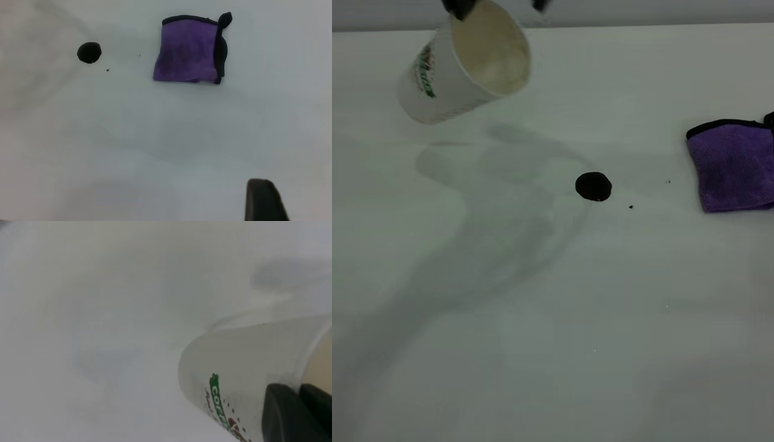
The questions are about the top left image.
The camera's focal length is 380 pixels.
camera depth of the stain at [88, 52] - 61.0 cm
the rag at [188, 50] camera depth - 58.5 cm
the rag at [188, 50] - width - 10.6 cm
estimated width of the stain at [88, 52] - 3.8 cm
